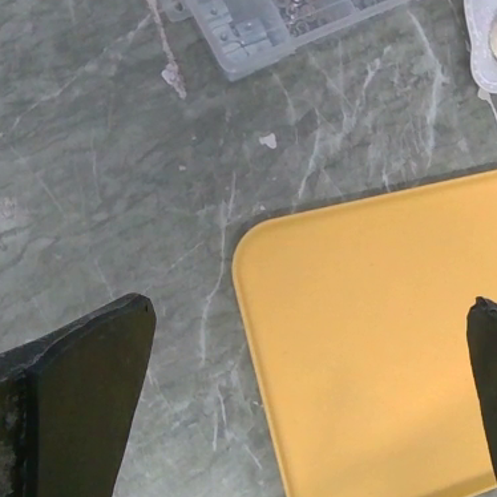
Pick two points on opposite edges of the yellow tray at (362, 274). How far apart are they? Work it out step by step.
True size ≈ 22.5 cm
Edges: (413, 188), (488, 489)
Size in the image = sqrt((488 - 413)^2 + (489 - 188)^2) = 310 px
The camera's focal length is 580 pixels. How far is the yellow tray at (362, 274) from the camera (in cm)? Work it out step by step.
Depth = focal length * true size / size in the image = 580 * 22.5 / 310 = 42.1 cm
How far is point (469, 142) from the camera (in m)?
0.448
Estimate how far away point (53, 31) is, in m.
0.384
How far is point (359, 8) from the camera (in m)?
0.397
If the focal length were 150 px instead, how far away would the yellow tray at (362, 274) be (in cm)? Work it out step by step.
Depth = focal length * true size / size in the image = 150 * 22.5 / 310 = 10.9 cm
